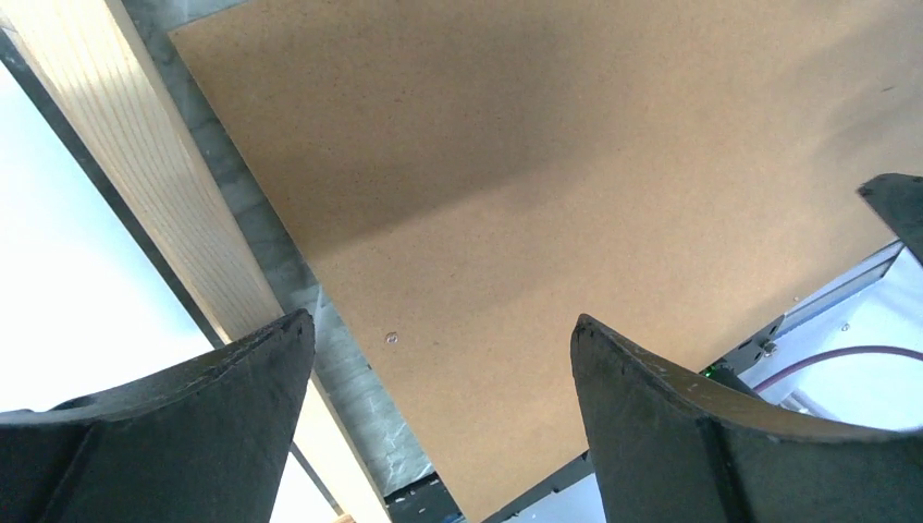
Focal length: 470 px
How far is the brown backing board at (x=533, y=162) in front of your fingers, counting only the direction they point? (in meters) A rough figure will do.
Approximately 0.05 meters

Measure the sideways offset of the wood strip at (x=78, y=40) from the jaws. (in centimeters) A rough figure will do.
Left: 7 centimeters

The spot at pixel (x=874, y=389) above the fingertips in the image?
No

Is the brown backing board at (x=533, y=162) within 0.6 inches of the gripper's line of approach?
No

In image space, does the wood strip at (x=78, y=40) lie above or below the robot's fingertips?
Above

